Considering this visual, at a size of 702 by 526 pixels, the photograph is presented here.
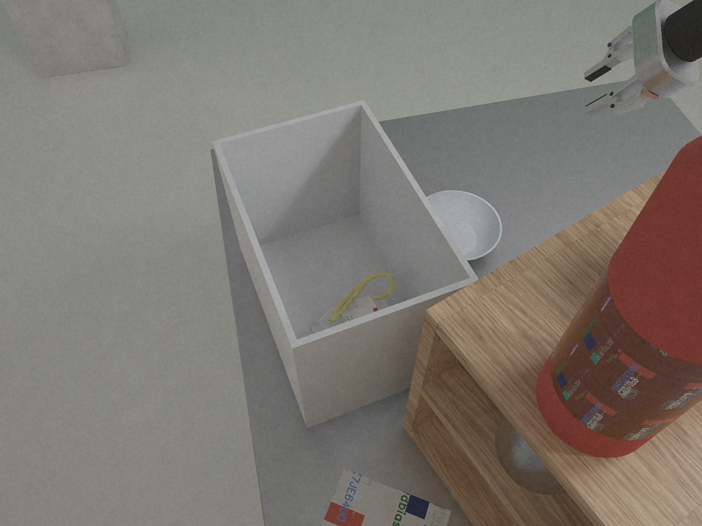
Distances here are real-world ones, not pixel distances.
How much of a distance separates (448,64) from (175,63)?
1.02m

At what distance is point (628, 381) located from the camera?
33.2 centimetres

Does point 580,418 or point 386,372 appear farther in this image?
point 386,372

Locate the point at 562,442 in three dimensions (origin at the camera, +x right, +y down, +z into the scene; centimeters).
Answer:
(15.6, 13.2, 42.7)

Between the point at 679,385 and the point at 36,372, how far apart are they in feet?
4.97

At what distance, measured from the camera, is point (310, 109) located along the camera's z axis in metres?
2.03

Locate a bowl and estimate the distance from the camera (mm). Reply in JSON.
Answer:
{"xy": [468, 221], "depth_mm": 905}

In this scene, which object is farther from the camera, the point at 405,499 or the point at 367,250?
the point at 367,250

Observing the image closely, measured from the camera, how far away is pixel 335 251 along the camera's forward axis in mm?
877

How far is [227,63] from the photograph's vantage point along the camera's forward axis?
7.143ft

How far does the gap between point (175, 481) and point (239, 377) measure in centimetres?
27.8

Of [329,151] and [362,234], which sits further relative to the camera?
[362,234]

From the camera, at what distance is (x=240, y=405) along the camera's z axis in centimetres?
141.1

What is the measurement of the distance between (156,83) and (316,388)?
70.82 inches

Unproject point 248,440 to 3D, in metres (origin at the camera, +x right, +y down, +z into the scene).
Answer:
(-0.241, 0.416, 1.362)

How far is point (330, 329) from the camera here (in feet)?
1.82

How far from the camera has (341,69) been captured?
7.065ft

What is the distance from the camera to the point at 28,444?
1.36m
